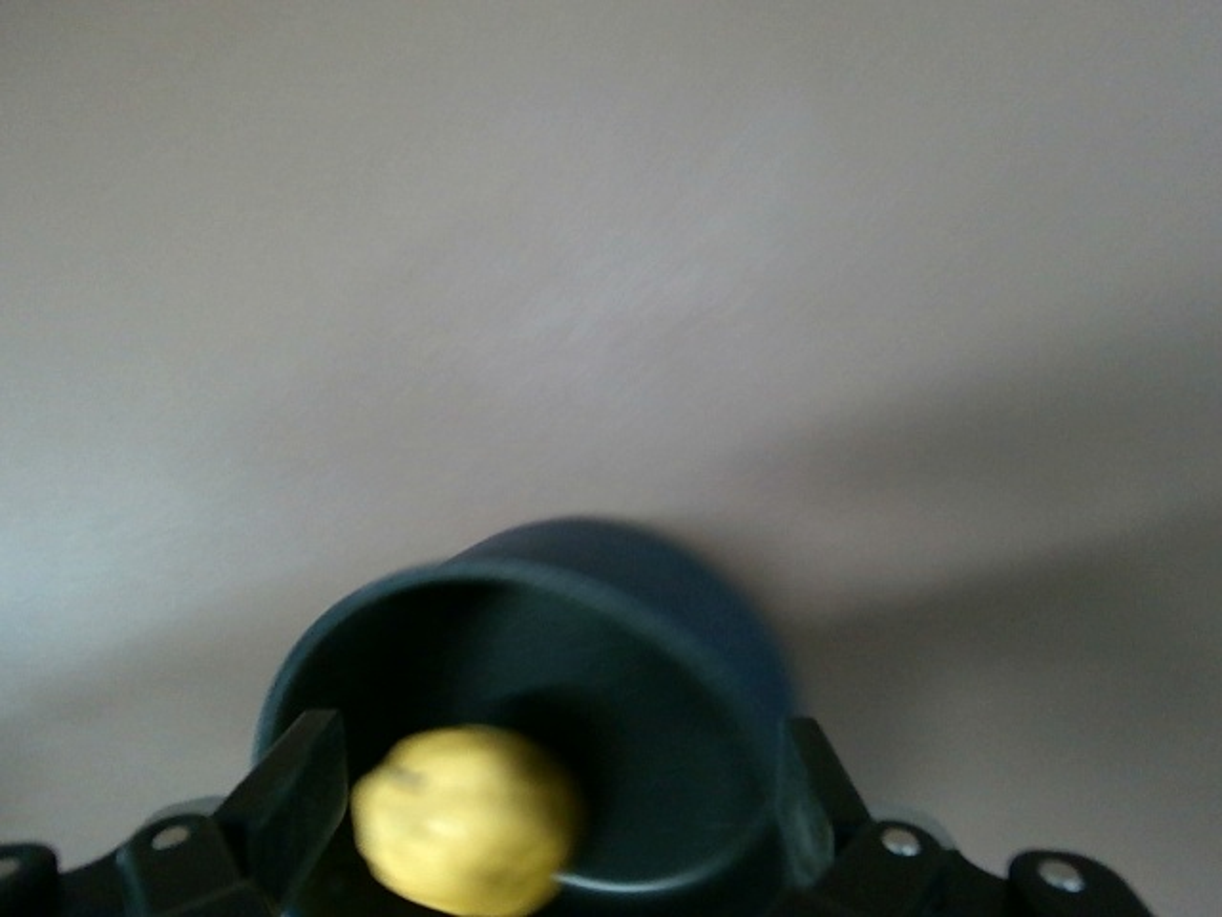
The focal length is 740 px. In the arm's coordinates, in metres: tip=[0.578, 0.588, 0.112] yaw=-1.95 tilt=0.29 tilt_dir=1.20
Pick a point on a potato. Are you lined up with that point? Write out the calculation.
Potato: pixel (463, 820)
Going straight down, the gripper lands at: (669, 592)
Offset right in the picture ≈ -0.045 m
Offset up in the picture ≈ -0.051 m
Picture right, in the arm's axes = (cos(yaw), sin(yaw)) = (cos(-1.95), sin(-1.95)) = (-0.370, -0.929)
Picture up, in the arm's axes = (-sin(yaw), cos(yaw)) = (0.929, -0.370)
Move = offset right × picture right + offset up × picture up = -0.045 × (-0.370, -0.929) + (-0.051) × (0.929, -0.370) = (-0.031, 0.061) m
Target = tip + move = (0.578, 0.588) + (-0.031, 0.061) = (0.547, 0.649) m
Length of the move = √((-0.031)² + 0.061²) = 0.068 m
Lined up (within 0.02 m)? 0.068 ≥ 0.02, so no
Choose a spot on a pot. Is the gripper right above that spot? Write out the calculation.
Pot: pixel (726, 669)
Going straight down, the gripper lands at: (669, 592)
Offset right in the picture ≈ 0.028 m
Offset up in the picture ≈ -0.005 m
Picture right, in the arm's axes = (cos(yaw), sin(yaw)) = (cos(-1.95), sin(-1.95)) = (-0.370, -0.929)
Picture up, in the arm's axes = (-sin(yaw), cos(yaw)) = (0.929, -0.370)
Move = offset right × picture right + offset up × picture up = 0.028 × (-0.370, -0.929) + (-0.005) × (0.929, -0.370) = (-0.015, -0.024) m
Target = tip + move = (0.578, 0.588) + (-0.015, -0.024) = (0.563, 0.564) m
Length of the move = √((-0.015)² + (-0.024)²) = 0.028 m
Lined up (within 0.02 m)? 0.028 ≥ 0.02, so no
